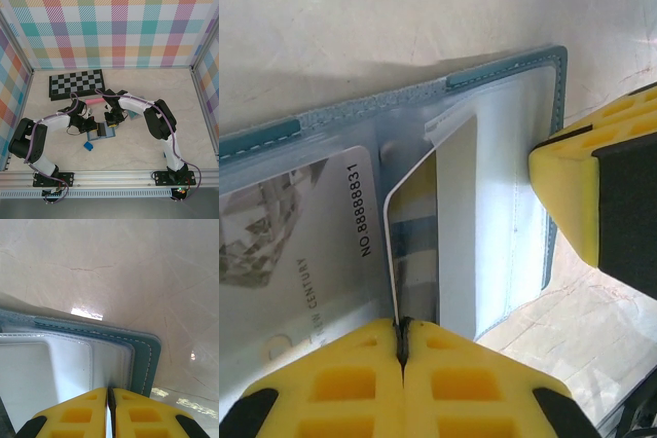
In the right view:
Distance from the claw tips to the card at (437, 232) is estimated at 3.7 centimeters.
